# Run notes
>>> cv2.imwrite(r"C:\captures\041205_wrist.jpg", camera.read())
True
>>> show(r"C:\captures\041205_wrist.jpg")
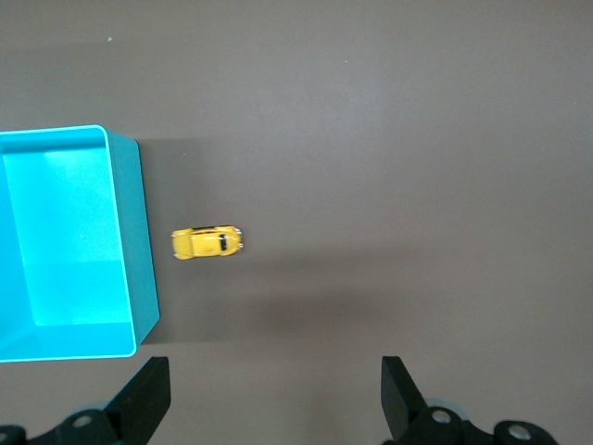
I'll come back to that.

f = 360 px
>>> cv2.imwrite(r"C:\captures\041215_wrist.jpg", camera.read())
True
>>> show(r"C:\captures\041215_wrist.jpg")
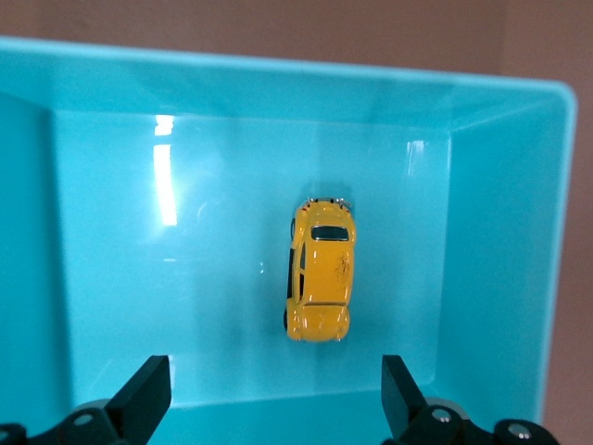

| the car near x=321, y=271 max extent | 9.9 cm |
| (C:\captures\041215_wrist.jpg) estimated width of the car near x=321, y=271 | 4.6 cm |
